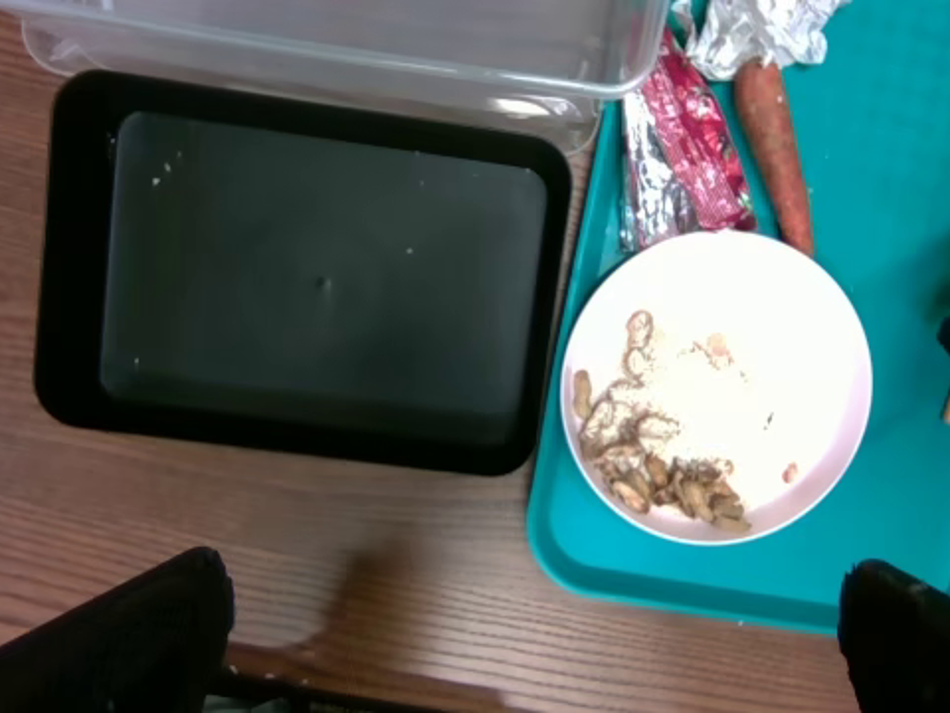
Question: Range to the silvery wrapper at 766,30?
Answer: 34.9 cm from the camera.

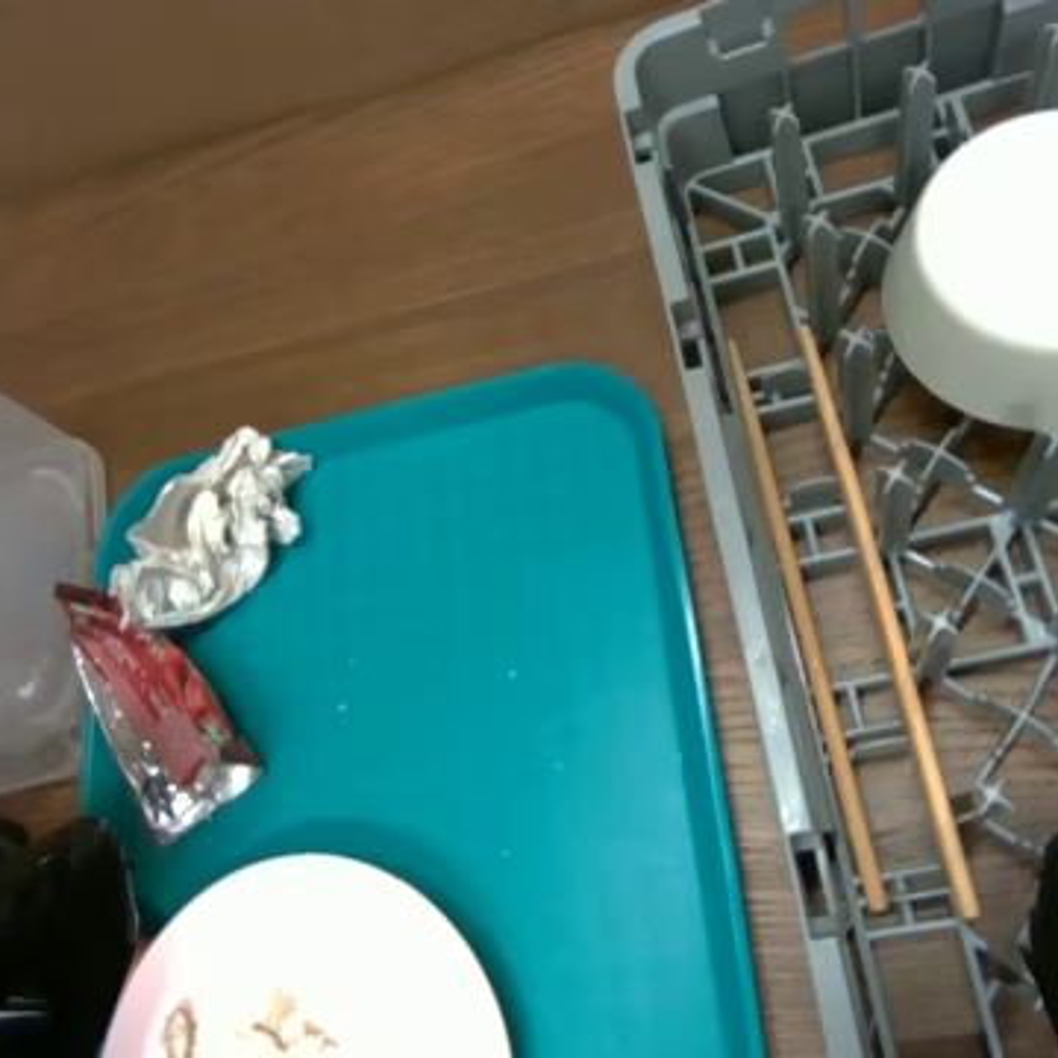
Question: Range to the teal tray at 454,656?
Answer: 43.9 cm from the camera.

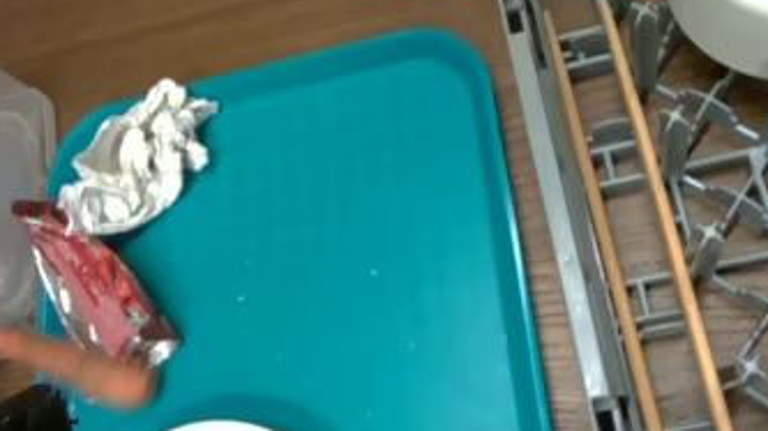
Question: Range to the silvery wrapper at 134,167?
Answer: 46.1 cm from the camera.

